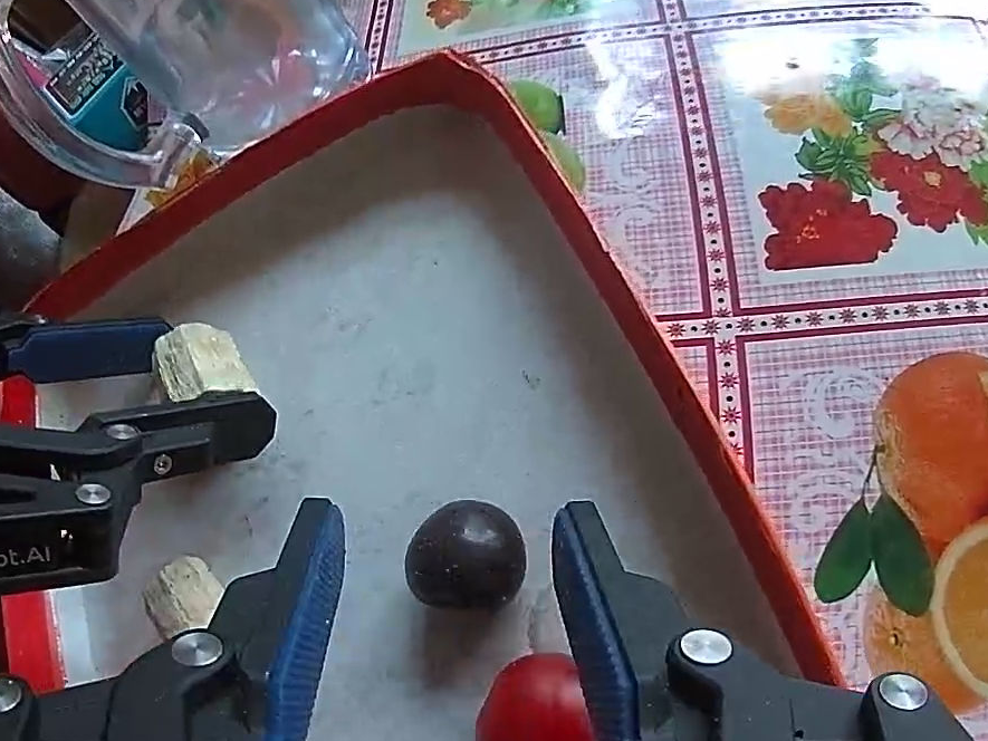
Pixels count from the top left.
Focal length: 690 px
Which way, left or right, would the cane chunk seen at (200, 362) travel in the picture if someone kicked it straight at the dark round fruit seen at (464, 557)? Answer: right
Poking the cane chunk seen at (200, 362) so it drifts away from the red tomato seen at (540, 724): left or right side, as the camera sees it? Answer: right
